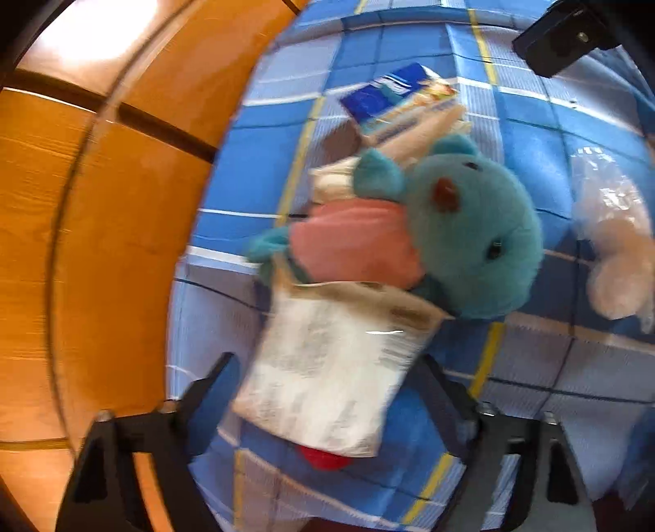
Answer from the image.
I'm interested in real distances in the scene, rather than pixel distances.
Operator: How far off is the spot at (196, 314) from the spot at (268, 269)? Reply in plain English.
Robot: Straight-line distance, the spot at (268, 269) to the spot at (196, 314): 13.3 cm.
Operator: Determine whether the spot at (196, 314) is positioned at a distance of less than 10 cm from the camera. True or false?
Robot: False
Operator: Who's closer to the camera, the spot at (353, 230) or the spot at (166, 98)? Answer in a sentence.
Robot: Of the spot at (353, 230) and the spot at (166, 98), nearest the camera position is the spot at (353, 230).
